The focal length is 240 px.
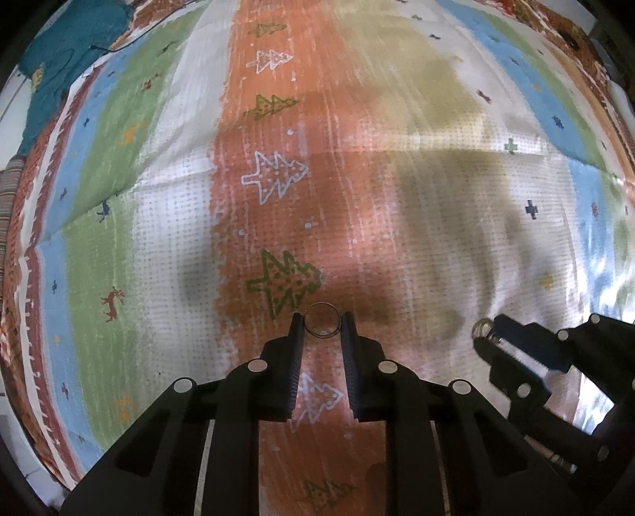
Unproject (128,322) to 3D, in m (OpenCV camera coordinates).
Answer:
(-0.138, 0.043, 0.130)

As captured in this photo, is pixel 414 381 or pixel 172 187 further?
pixel 172 187

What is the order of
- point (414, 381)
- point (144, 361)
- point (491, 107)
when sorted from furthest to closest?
1. point (491, 107)
2. point (144, 361)
3. point (414, 381)

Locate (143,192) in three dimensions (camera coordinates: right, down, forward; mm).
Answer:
(-133, -51, 140)

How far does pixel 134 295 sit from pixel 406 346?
0.180 meters

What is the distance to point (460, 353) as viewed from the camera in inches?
5.05

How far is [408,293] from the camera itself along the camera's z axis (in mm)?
134

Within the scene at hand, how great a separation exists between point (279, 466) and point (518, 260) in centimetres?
21.2

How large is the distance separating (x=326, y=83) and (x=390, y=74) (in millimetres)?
58

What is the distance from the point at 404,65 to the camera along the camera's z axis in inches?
6.22

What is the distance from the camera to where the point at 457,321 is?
131 mm

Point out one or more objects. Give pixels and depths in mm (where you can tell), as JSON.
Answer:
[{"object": "teal fabric", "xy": [68, 60]}, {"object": "striped cloth", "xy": [357, 179], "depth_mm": 144}, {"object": "thin plain ring", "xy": [322, 320]}, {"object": "gold ring", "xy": [481, 328]}]

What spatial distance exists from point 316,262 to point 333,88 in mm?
136

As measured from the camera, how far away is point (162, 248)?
0.445 ft

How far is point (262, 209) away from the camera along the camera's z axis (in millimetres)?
141

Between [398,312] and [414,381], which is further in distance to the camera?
[398,312]

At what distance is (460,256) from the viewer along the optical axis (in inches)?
5.36

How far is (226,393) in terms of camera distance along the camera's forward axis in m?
0.062
